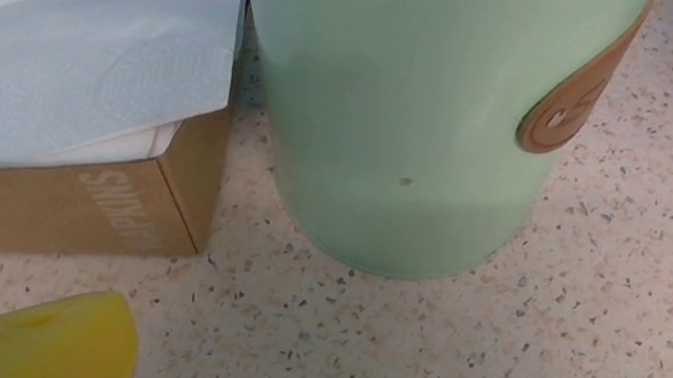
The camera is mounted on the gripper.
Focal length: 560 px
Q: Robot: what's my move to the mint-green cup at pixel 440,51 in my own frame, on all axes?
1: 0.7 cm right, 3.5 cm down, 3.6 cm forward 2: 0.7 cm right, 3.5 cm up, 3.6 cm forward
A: 2
